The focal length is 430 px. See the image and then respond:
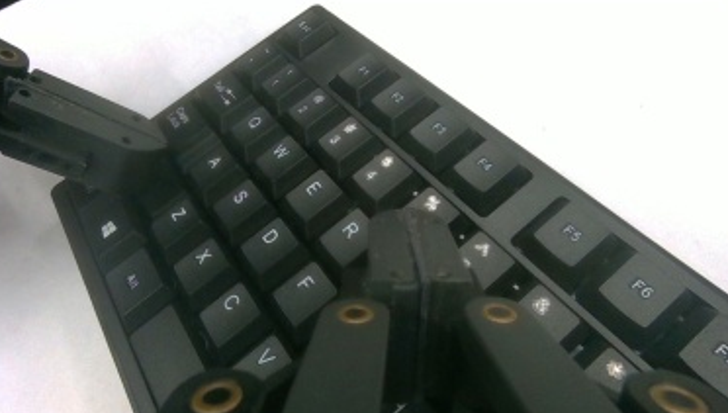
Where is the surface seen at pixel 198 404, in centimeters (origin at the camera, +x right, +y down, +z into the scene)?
(-2.1, 2.5, 5.3)

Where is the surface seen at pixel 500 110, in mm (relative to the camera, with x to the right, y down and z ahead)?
(50, -35, 157)

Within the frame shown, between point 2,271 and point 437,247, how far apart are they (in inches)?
6.76

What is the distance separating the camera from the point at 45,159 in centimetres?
12.8

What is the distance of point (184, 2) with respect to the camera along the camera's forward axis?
23.5 centimetres

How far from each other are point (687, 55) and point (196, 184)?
0.587 ft

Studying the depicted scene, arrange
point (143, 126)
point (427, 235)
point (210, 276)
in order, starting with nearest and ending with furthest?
point (427, 235), point (210, 276), point (143, 126)

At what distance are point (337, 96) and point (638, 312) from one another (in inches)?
4.30

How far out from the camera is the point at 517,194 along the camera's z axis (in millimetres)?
116

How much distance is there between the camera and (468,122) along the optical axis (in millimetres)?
130

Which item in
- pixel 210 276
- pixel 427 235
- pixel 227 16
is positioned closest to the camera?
pixel 427 235

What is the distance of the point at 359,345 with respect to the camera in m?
0.06

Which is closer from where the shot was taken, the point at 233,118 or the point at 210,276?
the point at 210,276

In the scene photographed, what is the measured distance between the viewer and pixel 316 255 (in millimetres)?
120

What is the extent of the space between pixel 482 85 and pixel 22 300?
0.617 feet

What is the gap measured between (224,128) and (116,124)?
33 millimetres

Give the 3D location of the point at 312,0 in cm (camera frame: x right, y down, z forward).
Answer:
(-2.6, -10.2, 21.4)

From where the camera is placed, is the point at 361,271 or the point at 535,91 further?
the point at 535,91

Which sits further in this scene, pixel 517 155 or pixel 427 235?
pixel 517 155

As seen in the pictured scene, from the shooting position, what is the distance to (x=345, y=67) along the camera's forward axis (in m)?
0.16

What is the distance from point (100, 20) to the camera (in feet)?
0.80

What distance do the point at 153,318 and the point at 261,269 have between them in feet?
0.11

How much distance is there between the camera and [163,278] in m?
0.13
